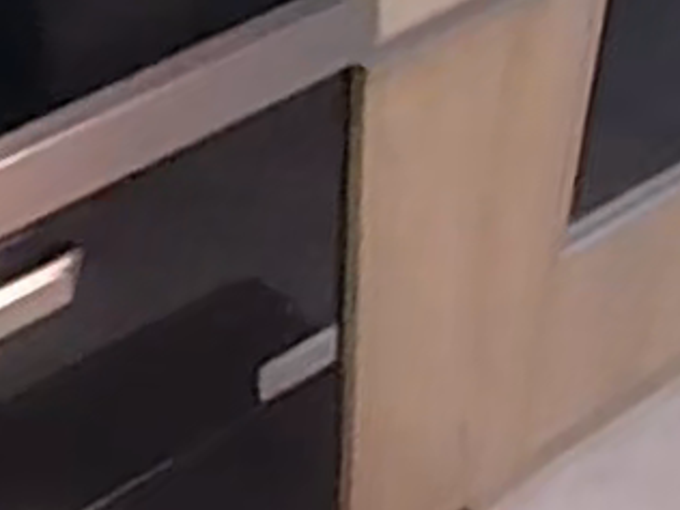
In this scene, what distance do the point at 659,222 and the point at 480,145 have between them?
363 mm

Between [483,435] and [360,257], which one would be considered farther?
[483,435]

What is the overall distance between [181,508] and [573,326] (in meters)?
0.410

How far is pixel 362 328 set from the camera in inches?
45.59

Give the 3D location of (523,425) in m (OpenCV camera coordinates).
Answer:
(0.183, 0.169, 1.538)

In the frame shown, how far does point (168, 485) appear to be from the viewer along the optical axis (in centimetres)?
145.2

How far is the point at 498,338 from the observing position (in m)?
1.381

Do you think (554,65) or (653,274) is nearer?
(554,65)

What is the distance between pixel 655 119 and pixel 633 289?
0.640 feet

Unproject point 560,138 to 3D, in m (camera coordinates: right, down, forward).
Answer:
(0.168, -0.088, 1.167)

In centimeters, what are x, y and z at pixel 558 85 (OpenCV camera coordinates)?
(15.9, -12.4, 111.6)

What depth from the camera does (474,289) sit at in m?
1.271

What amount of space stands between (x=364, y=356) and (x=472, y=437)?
317 mm

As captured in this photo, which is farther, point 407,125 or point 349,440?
point 349,440

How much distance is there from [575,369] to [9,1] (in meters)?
0.652

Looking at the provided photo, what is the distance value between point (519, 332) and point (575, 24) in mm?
394

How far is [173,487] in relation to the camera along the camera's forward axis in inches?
57.18

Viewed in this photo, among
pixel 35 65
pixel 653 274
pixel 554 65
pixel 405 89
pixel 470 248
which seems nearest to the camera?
pixel 405 89

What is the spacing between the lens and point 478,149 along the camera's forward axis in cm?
110.1

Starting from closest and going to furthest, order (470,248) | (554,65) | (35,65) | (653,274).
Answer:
(554,65)
(470,248)
(35,65)
(653,274)

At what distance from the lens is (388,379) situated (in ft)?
4.124

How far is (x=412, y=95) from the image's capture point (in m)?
1.006

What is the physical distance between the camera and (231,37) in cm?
86.9
